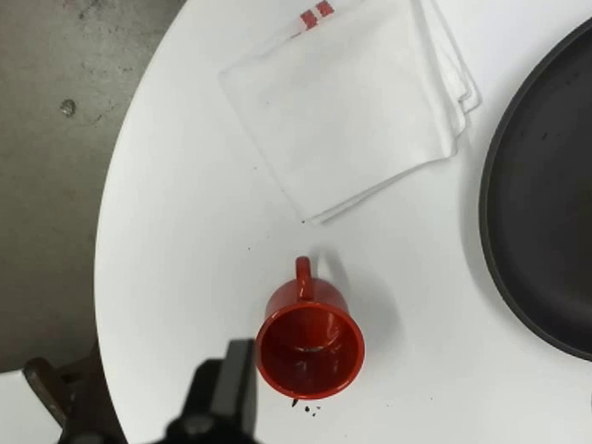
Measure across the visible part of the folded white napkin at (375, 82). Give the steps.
Real size ≈ 18.0 cm
Edge pixels: (254, 143), (453, 43)
Apparent size = √((453 − 254)² + (143 − 43)²) = 223 px
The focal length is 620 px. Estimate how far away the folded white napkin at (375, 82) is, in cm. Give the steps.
Depth = focal length × real size / apparent size = 620 × 18.0 / 223 = 50.0 cm
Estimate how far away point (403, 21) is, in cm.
48.3
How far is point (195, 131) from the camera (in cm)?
53.2
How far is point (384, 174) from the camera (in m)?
0.530
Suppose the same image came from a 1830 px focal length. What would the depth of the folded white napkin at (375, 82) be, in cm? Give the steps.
Depth = focal length × real size / apparent size = 1830 × 18.0 / 223 = 147.7 cm
